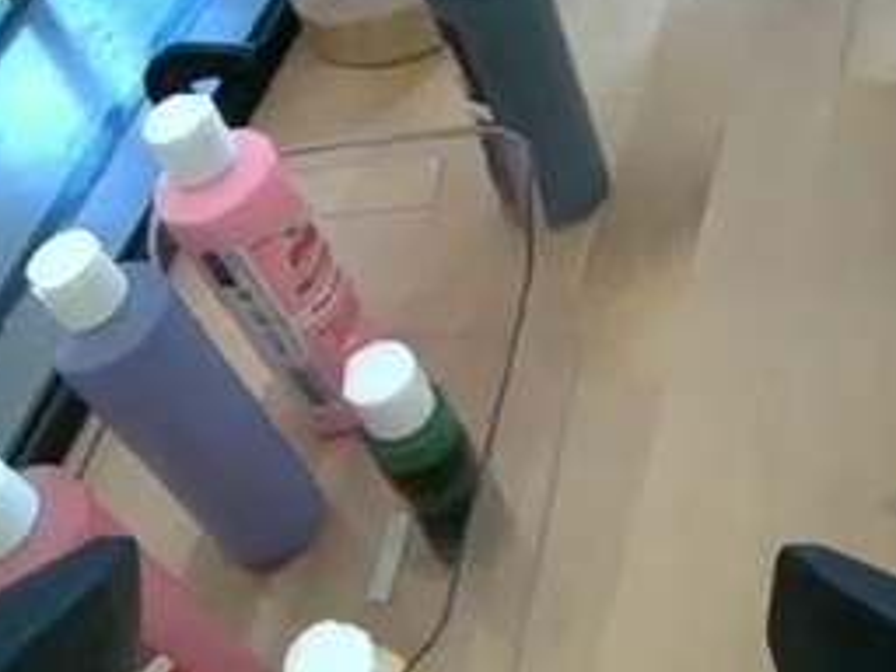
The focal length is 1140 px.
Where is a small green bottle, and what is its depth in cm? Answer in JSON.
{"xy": [411, 421], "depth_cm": 37.6}
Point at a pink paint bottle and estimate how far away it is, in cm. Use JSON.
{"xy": [232, 204], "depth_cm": 40.5}
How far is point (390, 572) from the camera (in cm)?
45.1
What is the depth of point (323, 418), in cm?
49.0
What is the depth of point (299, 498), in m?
0.460
